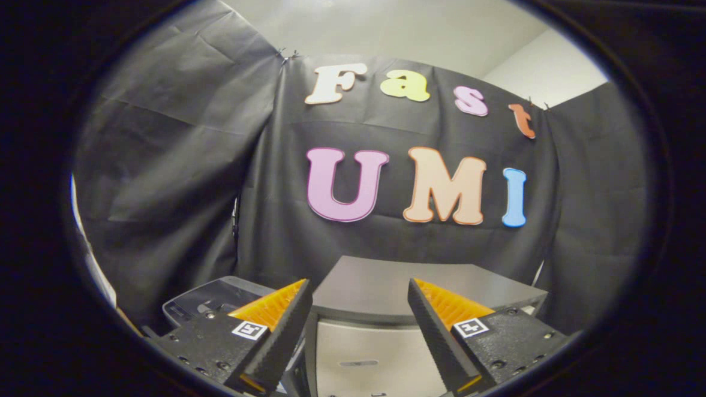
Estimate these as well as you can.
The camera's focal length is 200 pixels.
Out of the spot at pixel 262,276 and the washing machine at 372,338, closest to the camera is the washing machine at 372,338.
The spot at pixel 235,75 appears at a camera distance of 55 centimeters.
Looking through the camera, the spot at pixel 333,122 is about 72 centimeters away.
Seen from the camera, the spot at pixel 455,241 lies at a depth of 63 centimeters.
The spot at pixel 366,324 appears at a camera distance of 18 centimeters.
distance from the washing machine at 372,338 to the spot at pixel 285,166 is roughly 70 centimeters
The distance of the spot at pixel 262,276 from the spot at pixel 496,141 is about 119 centimeters.
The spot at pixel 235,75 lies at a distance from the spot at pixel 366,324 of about 99 centimeters.
